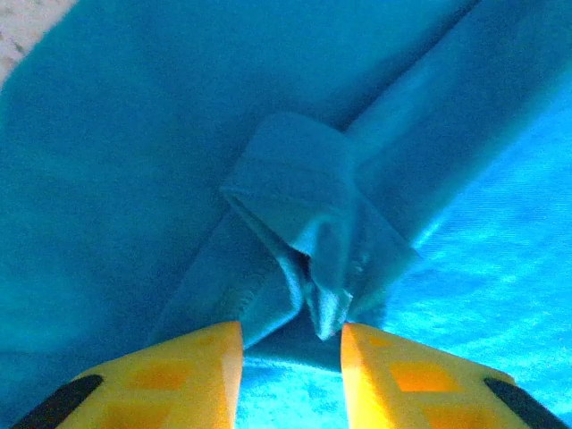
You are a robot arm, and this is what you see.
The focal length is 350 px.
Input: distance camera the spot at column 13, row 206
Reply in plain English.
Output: The depth is 89 mm.
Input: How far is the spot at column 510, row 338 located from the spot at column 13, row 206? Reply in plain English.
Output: I'd say 170 mm.
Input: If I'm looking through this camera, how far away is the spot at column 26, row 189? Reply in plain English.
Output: The spot at column 26, row 189 sits about 88 mm away.
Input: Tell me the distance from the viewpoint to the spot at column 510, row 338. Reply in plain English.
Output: That's 133 mm.
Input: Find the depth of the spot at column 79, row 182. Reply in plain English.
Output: 89 mm or so.
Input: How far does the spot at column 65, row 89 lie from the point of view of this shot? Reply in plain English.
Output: Approximately 82 mm.
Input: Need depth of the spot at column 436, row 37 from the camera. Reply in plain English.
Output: Approximately 90 mm.
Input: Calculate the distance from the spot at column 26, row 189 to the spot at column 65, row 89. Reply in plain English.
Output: Looks like 28 mm.
